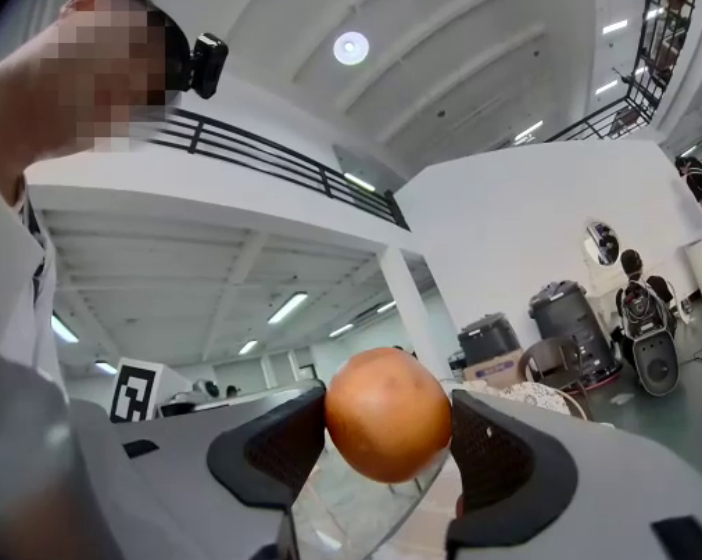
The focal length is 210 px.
What's the z-distance of the spot at <373, 327> from the camera? No need to be exact. -> 5.9 m
Distance of the spot at <235, 214> from camera < 0.63 m? (yes/no) -> no
Could you estimate how far the spot at <254, 362> is from the camera? No need to be exact. -> 5.5 m
